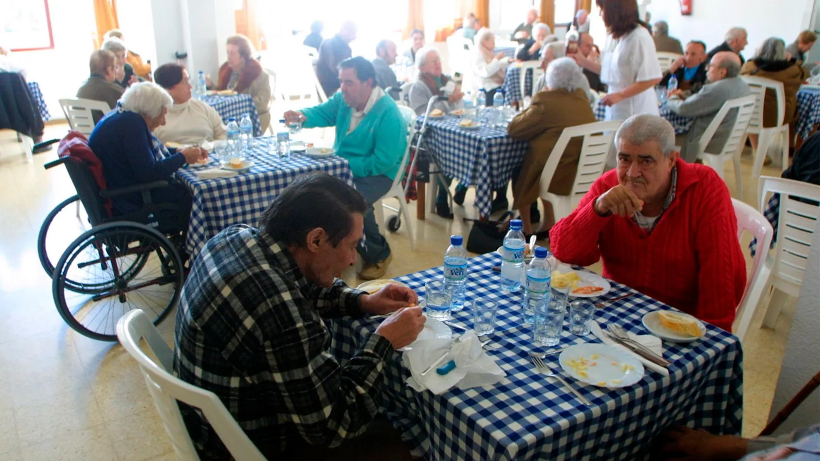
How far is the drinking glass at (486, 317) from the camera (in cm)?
151.4
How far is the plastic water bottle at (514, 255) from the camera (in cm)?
177.4
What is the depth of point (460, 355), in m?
1.332
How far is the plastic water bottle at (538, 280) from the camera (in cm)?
157.4
